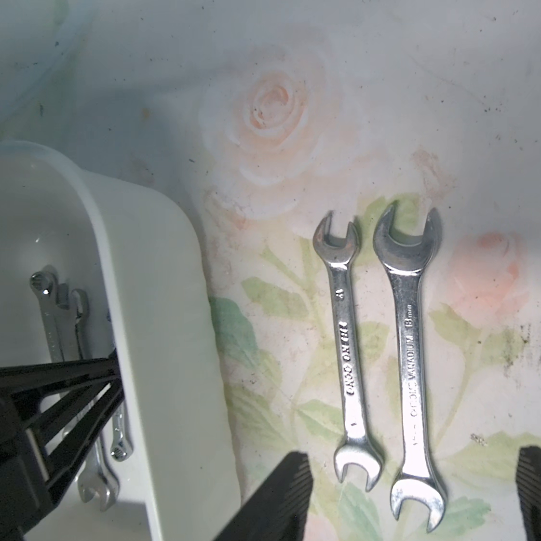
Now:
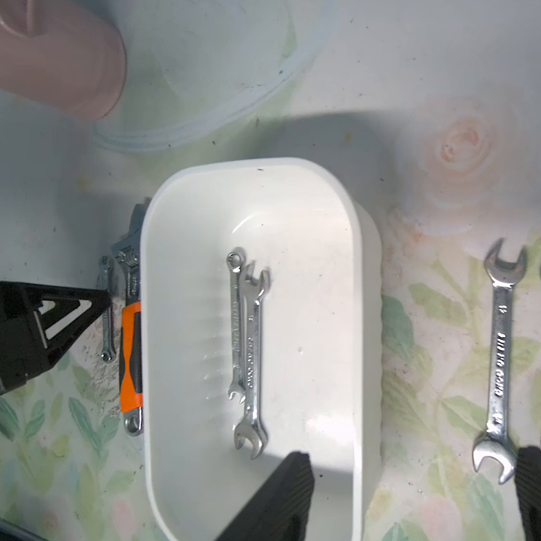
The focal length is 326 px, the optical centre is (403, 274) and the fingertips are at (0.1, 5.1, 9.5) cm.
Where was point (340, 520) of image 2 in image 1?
out of view
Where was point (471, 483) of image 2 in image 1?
[341, 495]
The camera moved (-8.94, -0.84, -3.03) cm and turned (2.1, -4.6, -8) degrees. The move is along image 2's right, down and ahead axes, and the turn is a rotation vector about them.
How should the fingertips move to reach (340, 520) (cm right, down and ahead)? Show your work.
In image 1: out of view, so can't triangulate
Depth by eye ~ 24.6 cm
Right of the camera ~ -4.8 cm
Down from the camera ~ 17.4 cm
From the fingertips = (right, down, depth) - fingertips = (-4.8, 17.4, 24.6) - (0.1, 5.1, 9.5) = (-4.9, 12.3, 15.1) cm
Between the fingers? no
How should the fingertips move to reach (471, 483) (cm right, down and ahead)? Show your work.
In image 1: (341, 495)
Lens distortion: small
With the camera's turn undone = (341, 495) rotated by (-2.1, 4.6, 8) degrees = (335, 500)
Parallax in x = 335 - 471 = -136 px
Pixels from centre = 335 - 403 = -68 px
Depth = (focal length * move right - pixels from centre * move ahead) / parallax = (326 * (-8.94) - (-68) * (-3.03)) / (-136) = (-2914.44 - 206.04) / (-136) = -3120.48 / (-136) = 22.9 cm
Right of the camera ~ 4.7 cm
Down from the camera ~ 13.7 cm
From the fingertips = (right, down, depth) - fingertips = (4.7, 13.7, 22.9) - (0.1, 5.1, 9.5) = (4.6, 8.6, 13.4) cm
Between the fingers? no
